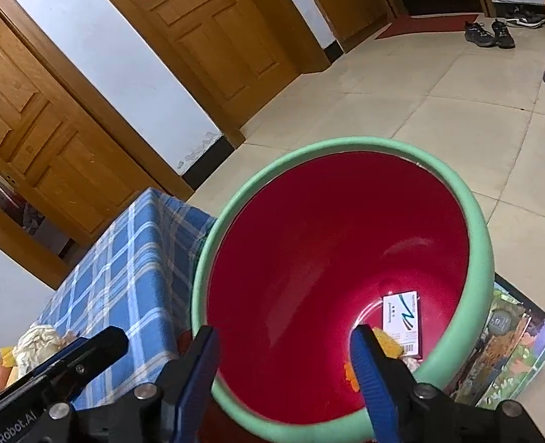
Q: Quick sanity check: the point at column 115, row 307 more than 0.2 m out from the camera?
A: Yes.
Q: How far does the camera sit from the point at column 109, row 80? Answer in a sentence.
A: It's roughly 1.3 m from the lens.
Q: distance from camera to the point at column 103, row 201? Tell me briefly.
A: 1.8 m or so.
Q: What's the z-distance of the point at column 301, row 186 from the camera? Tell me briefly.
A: Close to 0.3 m.
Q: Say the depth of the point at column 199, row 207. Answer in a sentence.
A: The point at column 199, row 207 sits about 1.6 m away.
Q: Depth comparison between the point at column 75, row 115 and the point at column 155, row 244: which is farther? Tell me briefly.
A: the point at column 75, row 115
